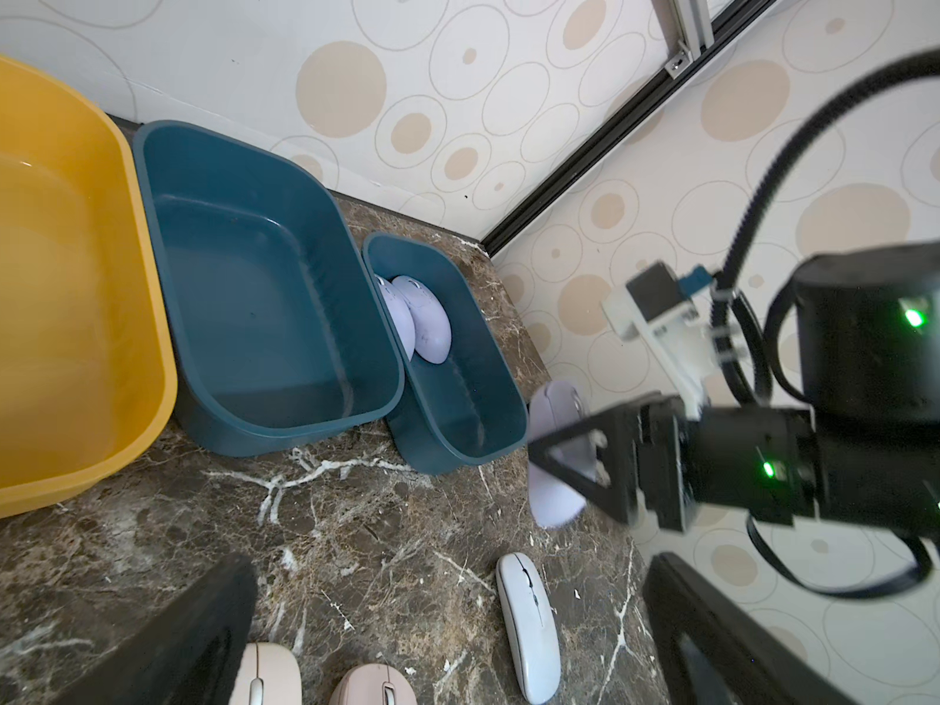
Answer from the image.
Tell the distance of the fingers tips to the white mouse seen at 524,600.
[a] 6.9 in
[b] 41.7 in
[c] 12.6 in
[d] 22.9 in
c
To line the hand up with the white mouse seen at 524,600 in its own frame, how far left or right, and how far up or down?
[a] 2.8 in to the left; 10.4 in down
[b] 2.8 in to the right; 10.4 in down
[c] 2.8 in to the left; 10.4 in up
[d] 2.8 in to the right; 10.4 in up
b
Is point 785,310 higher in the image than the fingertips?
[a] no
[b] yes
b
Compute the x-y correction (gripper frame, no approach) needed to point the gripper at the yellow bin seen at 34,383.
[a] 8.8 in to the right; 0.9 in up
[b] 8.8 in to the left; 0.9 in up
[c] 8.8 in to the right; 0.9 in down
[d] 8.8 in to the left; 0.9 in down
d
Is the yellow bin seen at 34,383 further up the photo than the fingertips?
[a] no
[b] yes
b
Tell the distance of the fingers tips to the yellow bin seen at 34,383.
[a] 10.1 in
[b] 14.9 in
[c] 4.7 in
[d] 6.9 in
a
